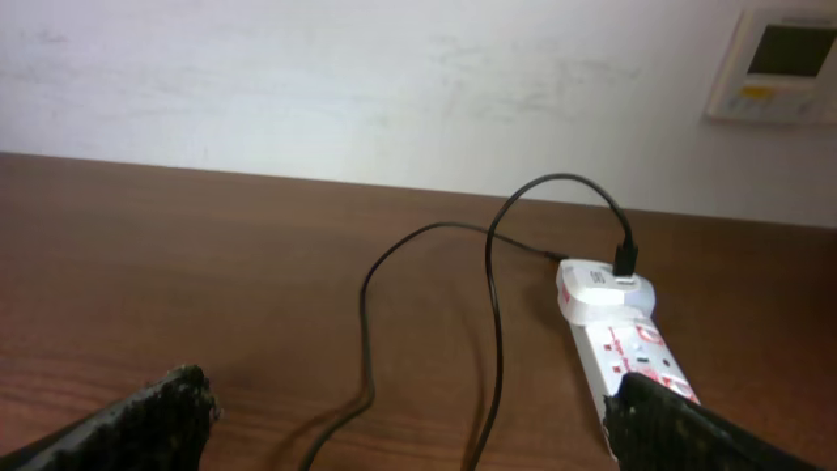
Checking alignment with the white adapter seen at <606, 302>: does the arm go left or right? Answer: right
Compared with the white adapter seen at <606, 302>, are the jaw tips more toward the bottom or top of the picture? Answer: bottom
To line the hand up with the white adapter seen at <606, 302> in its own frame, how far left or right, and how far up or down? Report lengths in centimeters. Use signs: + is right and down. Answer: 15.0, 11.7
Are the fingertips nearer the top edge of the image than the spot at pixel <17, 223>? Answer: no
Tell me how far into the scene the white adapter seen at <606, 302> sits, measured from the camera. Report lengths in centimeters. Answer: 33.4
